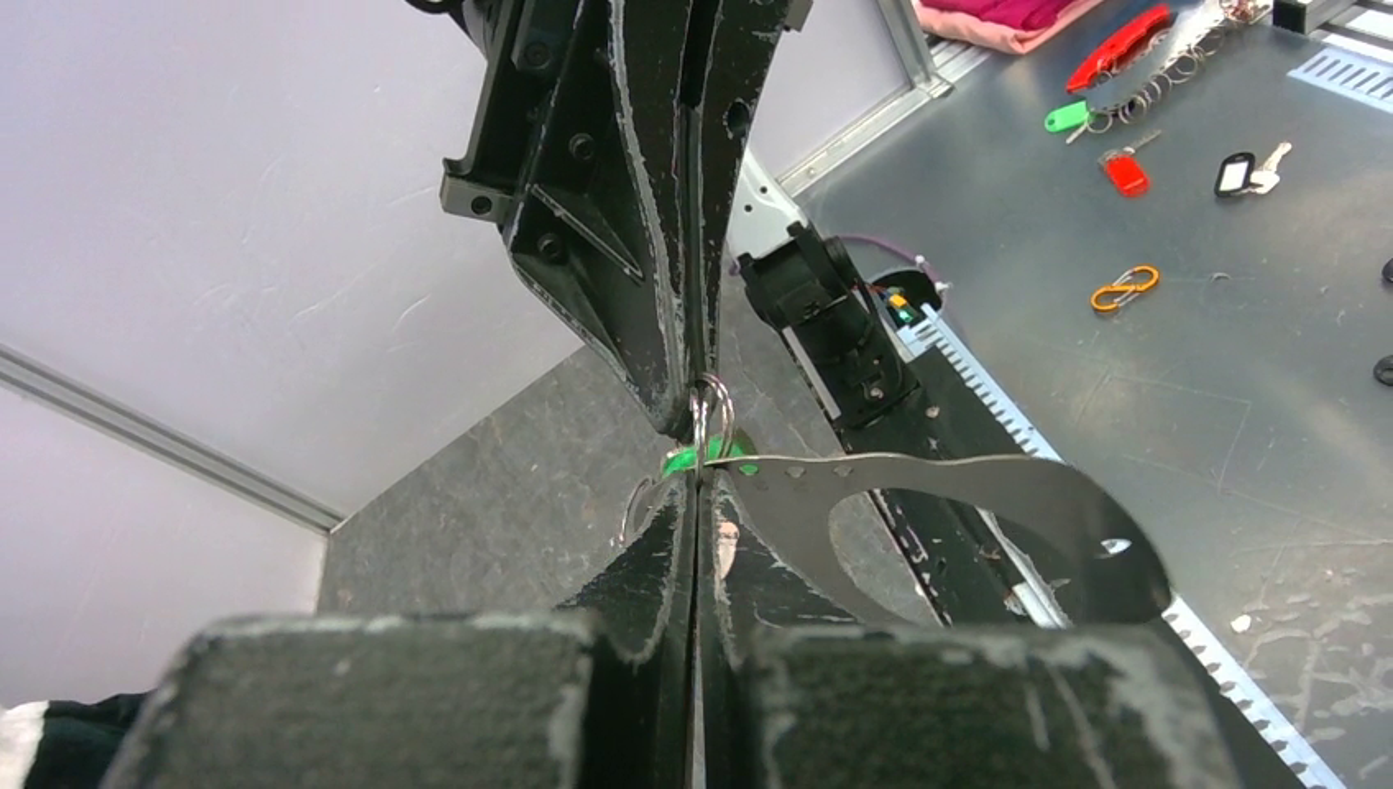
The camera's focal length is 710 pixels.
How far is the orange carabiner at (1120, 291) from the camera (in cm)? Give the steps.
Actual span ~ 5.5 cm
Edges: (1093, 308), (1156, 269)
Span in pixels = sqrt((1156 - 1093)**2 + (308 - 269)**2) = 74 px
Distance = focal length * actual span / span in pixels = 710 * 5.5 / 74 = 52.8 cm
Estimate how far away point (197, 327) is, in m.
0.83
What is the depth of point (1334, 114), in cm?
53.8
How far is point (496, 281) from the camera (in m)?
0.89
